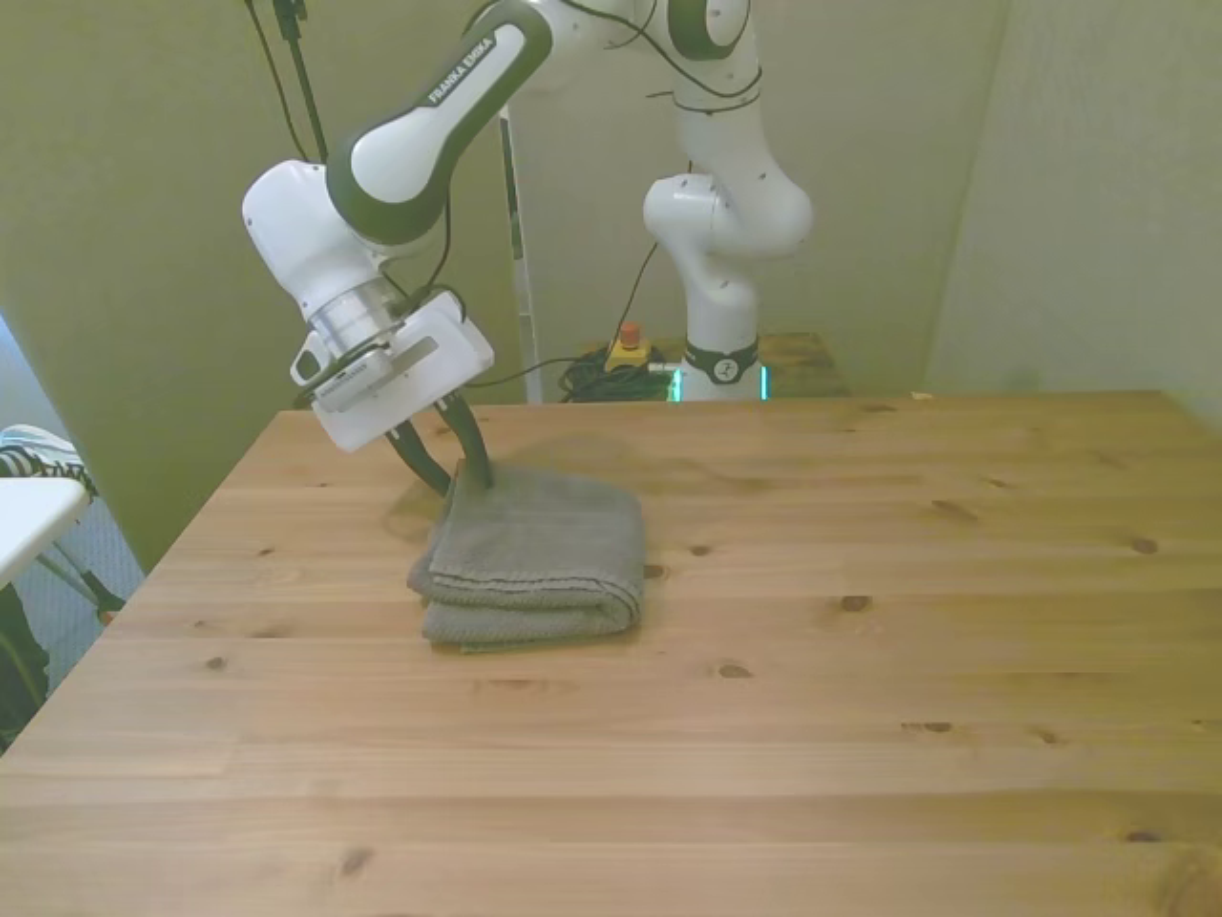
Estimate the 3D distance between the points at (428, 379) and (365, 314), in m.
0.081
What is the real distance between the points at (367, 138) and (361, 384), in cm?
23.3
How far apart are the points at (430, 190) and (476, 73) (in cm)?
11.4
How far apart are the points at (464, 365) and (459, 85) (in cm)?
23.8
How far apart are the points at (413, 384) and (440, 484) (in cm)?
11.0
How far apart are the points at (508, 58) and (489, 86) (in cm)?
3.3
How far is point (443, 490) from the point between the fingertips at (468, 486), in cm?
2.6
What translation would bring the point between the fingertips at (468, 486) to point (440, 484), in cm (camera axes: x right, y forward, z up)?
-2.9, 0.1, 0.2
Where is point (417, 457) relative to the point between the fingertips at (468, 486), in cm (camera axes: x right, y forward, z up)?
-5.0, -0.9, 2.9
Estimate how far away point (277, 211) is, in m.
0.669
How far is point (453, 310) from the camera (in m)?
0.696
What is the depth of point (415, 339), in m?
0.705
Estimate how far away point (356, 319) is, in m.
0.690
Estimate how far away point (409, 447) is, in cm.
75.9
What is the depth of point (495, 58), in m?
0.652
